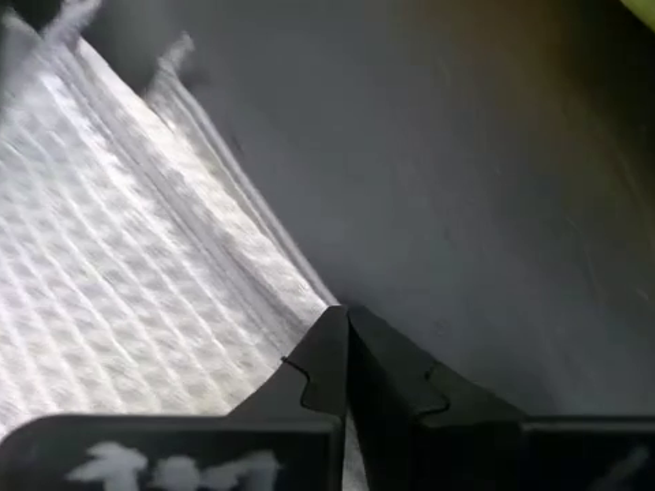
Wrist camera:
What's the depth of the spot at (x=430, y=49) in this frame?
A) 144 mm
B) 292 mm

A

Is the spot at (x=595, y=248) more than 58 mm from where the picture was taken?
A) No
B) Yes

B

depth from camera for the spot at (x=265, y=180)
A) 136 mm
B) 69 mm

A

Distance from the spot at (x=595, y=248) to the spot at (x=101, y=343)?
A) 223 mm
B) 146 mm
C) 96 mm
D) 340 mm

B

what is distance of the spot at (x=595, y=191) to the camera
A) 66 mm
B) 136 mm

B

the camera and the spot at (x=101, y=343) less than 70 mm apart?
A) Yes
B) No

B

